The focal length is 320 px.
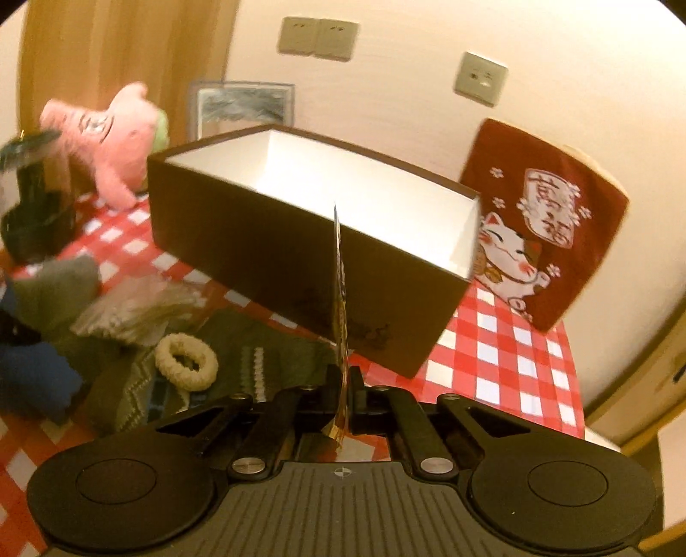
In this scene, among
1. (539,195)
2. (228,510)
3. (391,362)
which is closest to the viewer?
(228,510)

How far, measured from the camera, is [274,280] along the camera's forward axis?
0.29 m

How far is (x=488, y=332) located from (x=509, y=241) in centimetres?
12.7

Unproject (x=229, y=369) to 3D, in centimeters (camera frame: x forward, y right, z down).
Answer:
(22.4, -8.5, 5.5)

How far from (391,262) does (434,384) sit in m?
0.13

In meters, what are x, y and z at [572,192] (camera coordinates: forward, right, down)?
(0.295, 0.273, -0.123)

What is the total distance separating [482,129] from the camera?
0.36 m

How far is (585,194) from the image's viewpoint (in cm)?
28.4

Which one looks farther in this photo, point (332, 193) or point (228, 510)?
point (332, 193)

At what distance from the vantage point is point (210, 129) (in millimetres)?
504

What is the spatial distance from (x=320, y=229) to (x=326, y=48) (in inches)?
20.83

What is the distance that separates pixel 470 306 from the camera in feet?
1.28

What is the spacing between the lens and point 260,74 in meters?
0.58

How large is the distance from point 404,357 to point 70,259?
1.250ft

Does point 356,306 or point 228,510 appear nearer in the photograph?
point 228,510

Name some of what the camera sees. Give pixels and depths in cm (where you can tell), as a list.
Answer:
- thin snack packet (340,300)
- brown box (265,258): 27.6 cm
- red cat cushion (544,223): 33.8 cm
- red checked cloth (505,355): 33.5 cm
- pink plush (120,145): 33.9 cm

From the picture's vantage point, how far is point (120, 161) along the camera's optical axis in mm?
351

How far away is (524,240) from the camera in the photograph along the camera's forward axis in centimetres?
36.6
